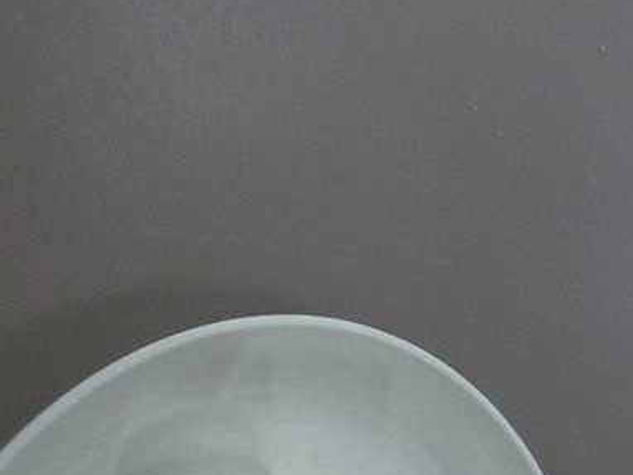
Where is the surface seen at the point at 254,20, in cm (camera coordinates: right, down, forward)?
(-2.0, -7.0, 25.6)

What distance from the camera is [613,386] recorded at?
11.89 inches

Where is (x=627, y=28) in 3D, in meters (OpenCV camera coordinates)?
(0.147, -0.099, 0.372)

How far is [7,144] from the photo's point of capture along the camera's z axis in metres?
0.203

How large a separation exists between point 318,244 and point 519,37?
0.144 m

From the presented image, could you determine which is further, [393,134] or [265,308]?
[393,134]

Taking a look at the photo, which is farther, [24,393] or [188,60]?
[188,60]

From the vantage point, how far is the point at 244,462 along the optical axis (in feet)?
0.668

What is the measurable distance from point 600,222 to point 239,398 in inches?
7.52

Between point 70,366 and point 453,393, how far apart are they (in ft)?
0.352

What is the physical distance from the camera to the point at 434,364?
22.0cm

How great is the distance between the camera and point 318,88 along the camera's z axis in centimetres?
26.3

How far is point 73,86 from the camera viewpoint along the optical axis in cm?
21.7

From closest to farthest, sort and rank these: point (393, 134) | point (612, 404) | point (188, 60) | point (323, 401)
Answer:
point (323, 401) → point (188, 60) → point (393, 134) → point (612, 404)

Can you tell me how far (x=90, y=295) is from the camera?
20.3 cm

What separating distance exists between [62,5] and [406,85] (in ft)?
0.402

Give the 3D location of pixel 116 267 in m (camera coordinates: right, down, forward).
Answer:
(-0.054, 0.008, 0.209)

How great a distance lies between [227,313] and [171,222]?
31 mm

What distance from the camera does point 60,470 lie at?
0.566 ft

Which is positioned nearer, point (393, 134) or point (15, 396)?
point (15, 396)

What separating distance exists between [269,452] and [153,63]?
4.65 inches

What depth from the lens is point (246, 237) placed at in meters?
0.233

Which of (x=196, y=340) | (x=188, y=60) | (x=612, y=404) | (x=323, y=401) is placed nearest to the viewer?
(x=196, y=340)
